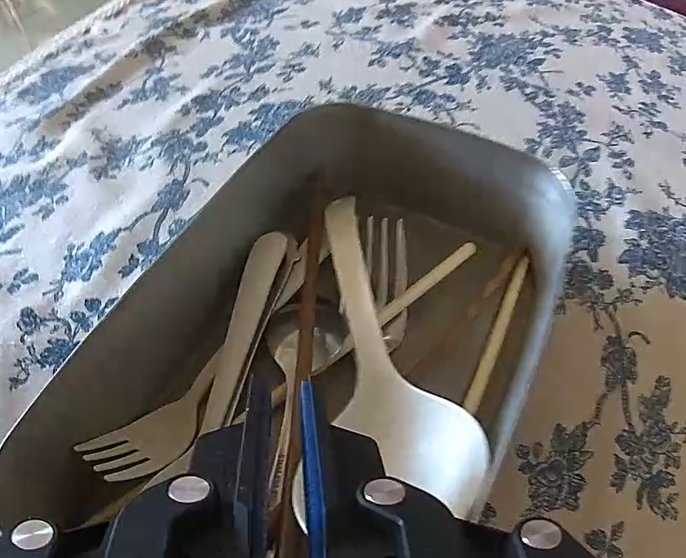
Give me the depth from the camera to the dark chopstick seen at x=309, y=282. Around 8.1 inches.
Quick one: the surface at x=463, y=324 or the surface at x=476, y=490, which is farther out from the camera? The surface at x=463, y=324 lies farther out.
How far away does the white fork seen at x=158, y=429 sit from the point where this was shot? Looks like 6.7 inches.
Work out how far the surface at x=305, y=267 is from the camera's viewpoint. Estimated at 8.3 inches.
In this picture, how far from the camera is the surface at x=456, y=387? About 7.3 inches.
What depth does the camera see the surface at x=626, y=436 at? Roughly 6.6 inches.
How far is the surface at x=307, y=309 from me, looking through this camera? I'd say 7.8 inches.
